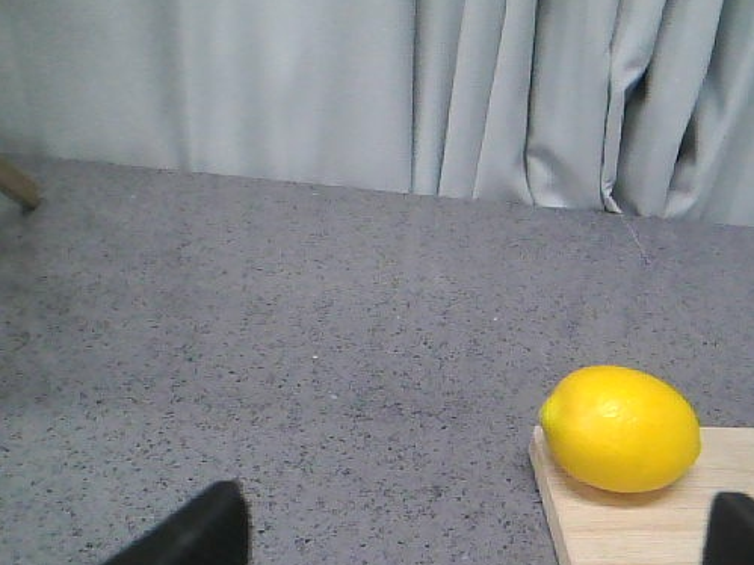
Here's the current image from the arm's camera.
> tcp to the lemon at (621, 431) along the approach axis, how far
~22 centimeters
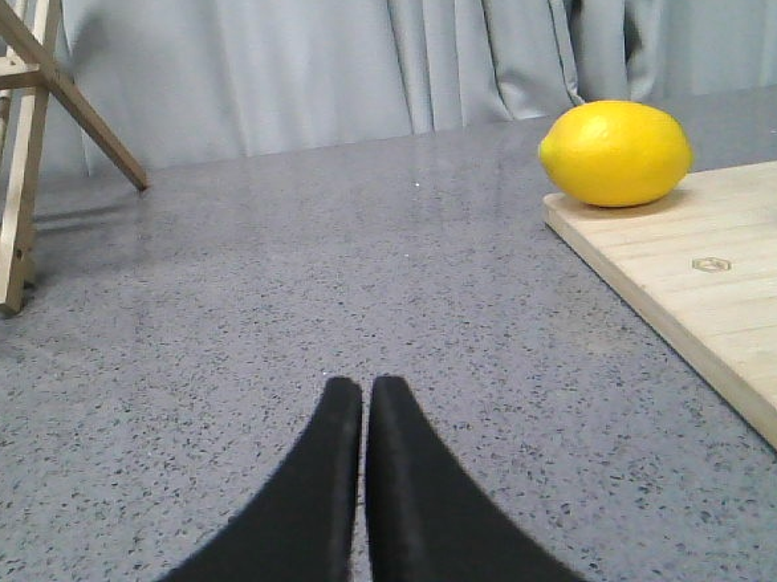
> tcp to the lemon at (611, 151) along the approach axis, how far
~26 centimeters
